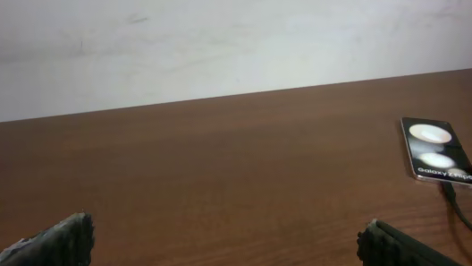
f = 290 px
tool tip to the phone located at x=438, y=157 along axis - 27.0 cm
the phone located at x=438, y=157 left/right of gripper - right
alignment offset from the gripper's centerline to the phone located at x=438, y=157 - 28.3 cm right and 13.4 cm down
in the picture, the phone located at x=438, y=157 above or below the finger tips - above
